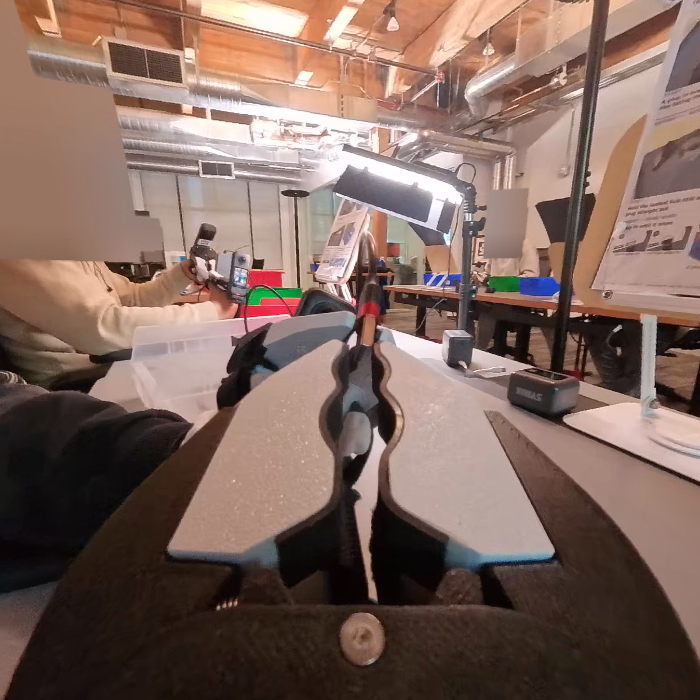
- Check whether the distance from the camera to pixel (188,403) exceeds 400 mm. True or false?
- true
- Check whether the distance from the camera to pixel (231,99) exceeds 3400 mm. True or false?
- true
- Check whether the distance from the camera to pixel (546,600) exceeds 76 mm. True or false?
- false
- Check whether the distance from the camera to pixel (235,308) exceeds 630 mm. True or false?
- true
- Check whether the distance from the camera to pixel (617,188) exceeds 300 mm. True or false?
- true
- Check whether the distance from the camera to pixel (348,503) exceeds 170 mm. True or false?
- true
